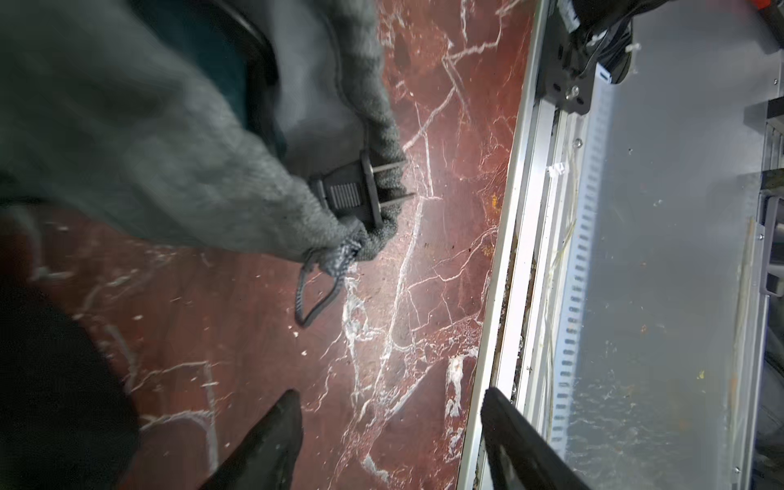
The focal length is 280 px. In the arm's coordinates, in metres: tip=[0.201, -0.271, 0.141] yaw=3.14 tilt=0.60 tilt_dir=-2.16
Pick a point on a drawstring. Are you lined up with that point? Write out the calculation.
Drawstring: at (316, 297)
Going straight down, the gripper lands at: (333, 317)
Error right in the picture ≈ -0.013 m
Error up in the picture ≈ 0.016 m
Picture right, in the arm's axes = (cos(yaw), sin(yaw)) = (cos(3.14), sin(3.14)) = (-1.000, 0.002)
Picture up, in the arm's axes = (-sin(yaw), cos(yaw)) = (-0.002, -1.000)
Move = error right × picture right + error up × picture up = -0.013 × (-1.000, 0.002) + 0.016 × (-0.002, -1.000) = (0.013, -0.016) m
Target = tip + move = (0.201, -0.271) + (0.013, -0.016) = (0.214, -0.287) m
Length of the move = √(0.013² + (-0.016)²) = 0.021 m
Lined up (within 0.02 m)? 0.021 ≥ 0.02, so no
